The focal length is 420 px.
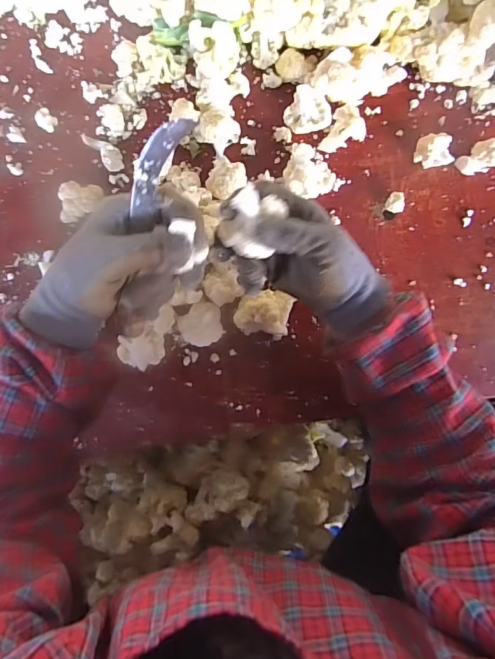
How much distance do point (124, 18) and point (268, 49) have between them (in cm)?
19.7

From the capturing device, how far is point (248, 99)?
517 millimetres

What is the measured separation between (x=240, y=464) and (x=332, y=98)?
1.532 ft

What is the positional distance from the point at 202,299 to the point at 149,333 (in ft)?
0.234

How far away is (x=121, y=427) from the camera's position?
493 mm

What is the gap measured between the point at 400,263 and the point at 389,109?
203 millimetres

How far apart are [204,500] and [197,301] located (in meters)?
0.249

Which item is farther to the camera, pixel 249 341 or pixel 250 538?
pixel 250 538

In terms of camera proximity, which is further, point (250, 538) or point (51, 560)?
point (250, 538)

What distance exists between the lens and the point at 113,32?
1.669ft

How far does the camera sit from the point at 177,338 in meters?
0.497

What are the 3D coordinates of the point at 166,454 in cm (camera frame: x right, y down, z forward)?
(-10.6, 15.7, 55.8)

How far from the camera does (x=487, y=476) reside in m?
0.330

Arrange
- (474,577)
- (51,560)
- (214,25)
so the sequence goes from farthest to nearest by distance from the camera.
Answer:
1. (214,25)
2. (51,560)
3. (474,577)

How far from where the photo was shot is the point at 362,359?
1.128ft

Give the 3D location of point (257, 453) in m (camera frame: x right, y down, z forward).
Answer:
(0.011, 0.158, 0.577)

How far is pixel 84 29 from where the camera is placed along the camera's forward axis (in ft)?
1.664

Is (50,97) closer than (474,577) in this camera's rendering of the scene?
No

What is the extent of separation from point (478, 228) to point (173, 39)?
44.7 cm

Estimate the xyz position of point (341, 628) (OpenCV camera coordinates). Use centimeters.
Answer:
(5.1, 16.5, 26.4)

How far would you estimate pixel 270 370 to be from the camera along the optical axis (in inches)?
20.06

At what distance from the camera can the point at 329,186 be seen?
19.95 inches

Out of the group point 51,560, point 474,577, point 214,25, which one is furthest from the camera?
point 214,25
